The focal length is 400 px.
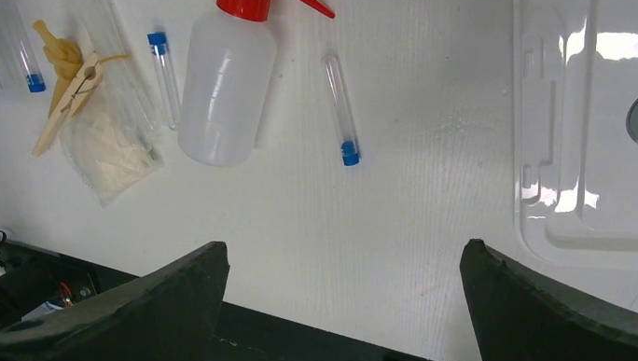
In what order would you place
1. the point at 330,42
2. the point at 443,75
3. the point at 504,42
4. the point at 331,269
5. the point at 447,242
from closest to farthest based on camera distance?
the point at 504,42
the point at 443,75
the point at 330,42
the point at 447,242
the point at 331,269

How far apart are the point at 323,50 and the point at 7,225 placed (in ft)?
1.847

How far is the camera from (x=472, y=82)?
26.6 centimetres

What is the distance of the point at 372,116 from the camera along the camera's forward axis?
1.004ft

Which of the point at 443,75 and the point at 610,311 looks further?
the point at 443,75

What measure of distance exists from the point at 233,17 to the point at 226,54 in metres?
0.024

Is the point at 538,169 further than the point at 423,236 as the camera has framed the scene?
No

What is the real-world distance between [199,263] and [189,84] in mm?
214

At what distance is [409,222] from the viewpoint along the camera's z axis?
32.8 cm

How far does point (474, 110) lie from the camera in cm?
27.3

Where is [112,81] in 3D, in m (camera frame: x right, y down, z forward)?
(-0.186, -0.089, 0.382)

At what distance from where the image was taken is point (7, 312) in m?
0.558

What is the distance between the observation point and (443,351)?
1.202 ft

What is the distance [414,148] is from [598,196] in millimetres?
127

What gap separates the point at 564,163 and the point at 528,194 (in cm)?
3.1

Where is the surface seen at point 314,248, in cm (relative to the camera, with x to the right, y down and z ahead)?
(-0.3, 6.5, 38.2)

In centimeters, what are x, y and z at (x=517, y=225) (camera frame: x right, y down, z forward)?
(14.6, 3.3, 28.5)

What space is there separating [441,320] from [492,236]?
3.99 inches

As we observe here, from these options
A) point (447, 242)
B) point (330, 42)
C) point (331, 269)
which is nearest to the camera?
point (330, 42)

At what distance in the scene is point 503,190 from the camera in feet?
0.934

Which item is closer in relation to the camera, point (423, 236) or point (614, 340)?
point (614, 340)

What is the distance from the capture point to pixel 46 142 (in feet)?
1.513

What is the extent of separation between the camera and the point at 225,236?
426mm
